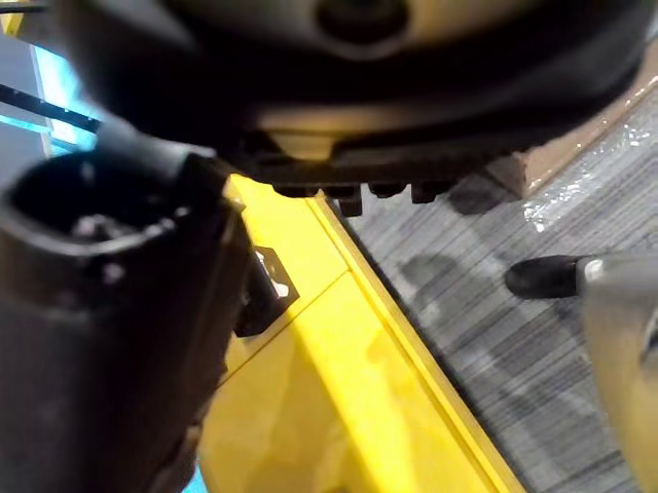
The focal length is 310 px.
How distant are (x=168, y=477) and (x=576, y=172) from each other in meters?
0.641

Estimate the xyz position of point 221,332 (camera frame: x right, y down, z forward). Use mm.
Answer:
(-26, 18, 71)

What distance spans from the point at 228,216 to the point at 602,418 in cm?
64.7

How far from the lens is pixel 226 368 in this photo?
1.811 ft

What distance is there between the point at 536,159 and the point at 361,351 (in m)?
0.433

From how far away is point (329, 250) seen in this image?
1.492ft

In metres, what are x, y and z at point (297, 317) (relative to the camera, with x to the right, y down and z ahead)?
(-0.059, 0.099, 0.477)

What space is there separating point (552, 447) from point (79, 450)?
2.158ft

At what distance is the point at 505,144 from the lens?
0.056 m

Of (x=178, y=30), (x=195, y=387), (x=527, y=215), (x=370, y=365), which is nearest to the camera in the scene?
(x=178, y=30)

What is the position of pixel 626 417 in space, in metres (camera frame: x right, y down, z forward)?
(0.171, 0.096, 0.179)

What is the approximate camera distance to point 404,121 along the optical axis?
0.169 ft

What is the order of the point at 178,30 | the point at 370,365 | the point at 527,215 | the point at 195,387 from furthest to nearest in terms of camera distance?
the point at 527,215 > the point at 370,365 > the point at 195,387 > the point at 178,30

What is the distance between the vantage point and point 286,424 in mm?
478

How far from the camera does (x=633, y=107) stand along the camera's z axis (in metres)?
0.472

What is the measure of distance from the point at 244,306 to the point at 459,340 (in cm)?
39.3

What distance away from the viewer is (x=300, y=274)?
0.478 metres

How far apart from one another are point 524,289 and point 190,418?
0.562 m

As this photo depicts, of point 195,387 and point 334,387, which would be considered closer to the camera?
point 195,387

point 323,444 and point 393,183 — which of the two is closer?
point 393,183

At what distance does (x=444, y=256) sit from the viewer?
59.8 cm

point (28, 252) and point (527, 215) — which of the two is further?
point (527, 215)

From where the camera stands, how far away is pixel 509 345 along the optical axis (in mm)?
539
